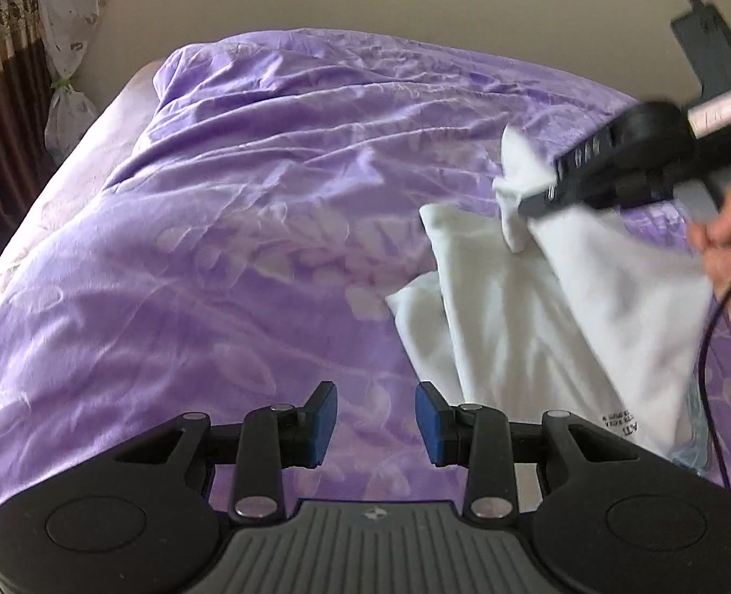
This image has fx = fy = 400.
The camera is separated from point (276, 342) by 0.26 meters.
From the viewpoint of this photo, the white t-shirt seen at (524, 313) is 0.32 meters away.
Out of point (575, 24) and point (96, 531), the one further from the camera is point (575, 24).
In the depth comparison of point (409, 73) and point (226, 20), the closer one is point (409, 73).
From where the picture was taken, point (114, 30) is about 1.14 meters away.
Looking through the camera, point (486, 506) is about 0.06 meters away.
